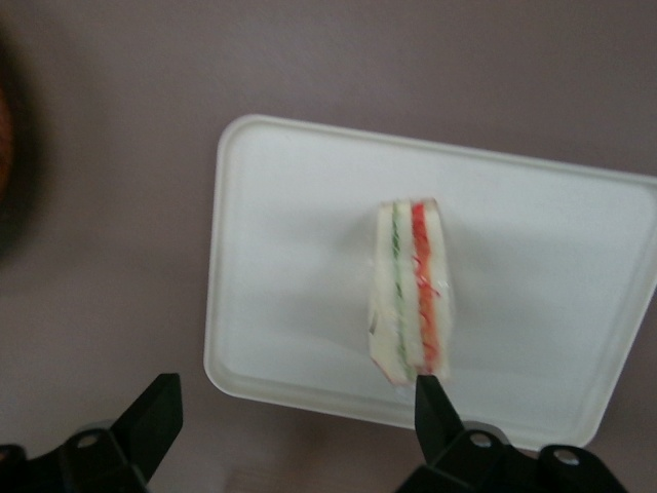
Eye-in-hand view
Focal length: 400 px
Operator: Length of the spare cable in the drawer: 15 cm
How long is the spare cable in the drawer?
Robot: The spare cable is 15 cm long.
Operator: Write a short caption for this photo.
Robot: A robot gripper approaches a layered sandwich on a white tray.
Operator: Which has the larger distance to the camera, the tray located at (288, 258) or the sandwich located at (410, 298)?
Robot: The tray is farther.
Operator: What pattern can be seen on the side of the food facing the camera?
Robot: It has lengthwise stripes of white, green and red.
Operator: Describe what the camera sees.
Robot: A wrapped sandwich with white, green and red layers lies on a white rectangular tray with rounded corners. The tray rests on a plain grey-brown surface, and part of a dark, rounded object with a reddish-brown patch shows at the left edge. Two black gripper fingers reach in from the bottom.
